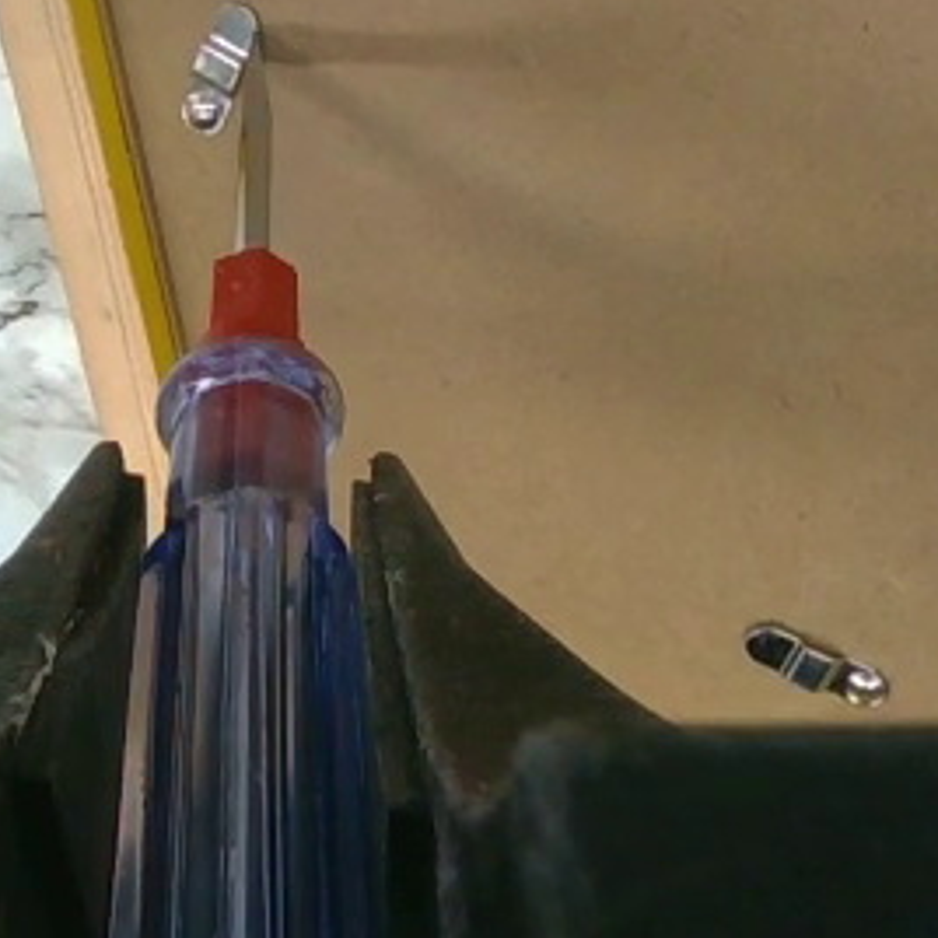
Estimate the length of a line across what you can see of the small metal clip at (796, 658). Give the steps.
Physical size ≈ 2.5 cm
Opposite edges: (745, 635), (885, 699)
Size in pixels = √((885 - 745)² + (699 - 635)²) = 154 px
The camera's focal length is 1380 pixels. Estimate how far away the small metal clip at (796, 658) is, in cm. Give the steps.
Depth = focal length × physical size / size in pixels = 1380 × 2.5 / 154 = 22.4 cm
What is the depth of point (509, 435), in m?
0.241
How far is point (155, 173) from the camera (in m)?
0.237
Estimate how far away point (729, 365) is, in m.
0.220
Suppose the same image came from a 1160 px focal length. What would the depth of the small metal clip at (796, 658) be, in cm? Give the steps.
Depth = focal length × physical size / size in pixels = 1160 × 2.5 / 154 = 18.8 cm
